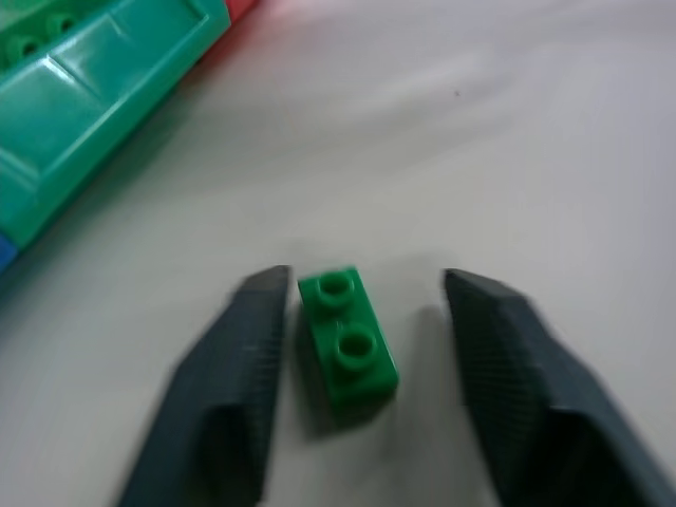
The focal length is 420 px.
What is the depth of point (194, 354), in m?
0.07
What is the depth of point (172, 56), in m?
0.13
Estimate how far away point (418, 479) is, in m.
0.08
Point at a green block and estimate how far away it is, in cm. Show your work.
Position in the image: (355, 361)
Edge pixels: (330, 271), (368, 406)
Apparent size = √((368 − 330)² + (406 − 271)²) = 140 px
Actual size ≈ 3.1 cm
Depth = focal length × actual size / apparent size = 420 × 3.1 / 140 = 9.3 cm
